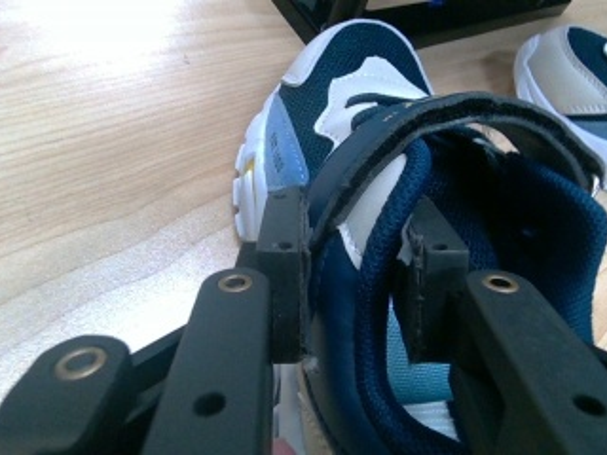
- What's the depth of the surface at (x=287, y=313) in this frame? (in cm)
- 8.1 cm
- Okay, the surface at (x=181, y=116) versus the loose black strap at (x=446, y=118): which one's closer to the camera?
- The loose black strap at (x=446, y=118)
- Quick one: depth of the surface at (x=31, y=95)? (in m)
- 0.178 m
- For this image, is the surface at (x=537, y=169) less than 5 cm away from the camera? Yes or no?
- No
